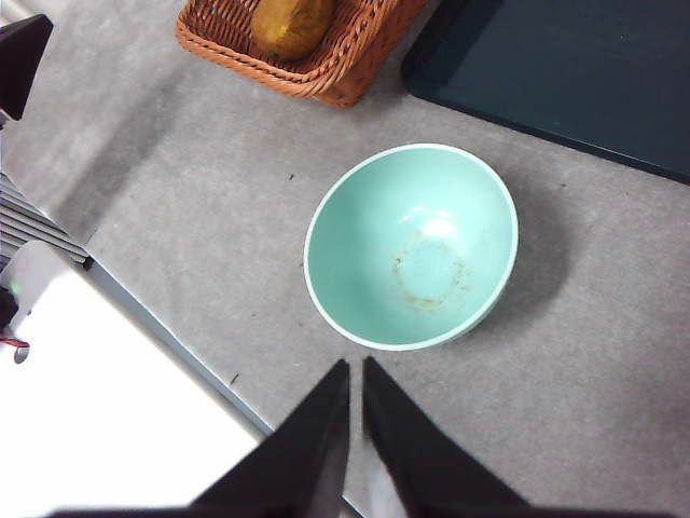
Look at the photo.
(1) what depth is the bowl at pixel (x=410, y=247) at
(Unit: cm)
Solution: approximately 31.6 centimetres
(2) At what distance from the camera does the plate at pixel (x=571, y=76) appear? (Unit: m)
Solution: approximately 0.315 metres
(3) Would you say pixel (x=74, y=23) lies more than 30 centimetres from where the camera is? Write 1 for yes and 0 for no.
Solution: 1
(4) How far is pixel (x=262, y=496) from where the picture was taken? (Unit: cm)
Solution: approximately 6.8 centimetres
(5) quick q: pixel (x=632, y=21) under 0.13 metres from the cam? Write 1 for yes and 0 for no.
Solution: 0
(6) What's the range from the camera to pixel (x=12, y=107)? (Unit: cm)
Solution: approximately 33.9 centimetres
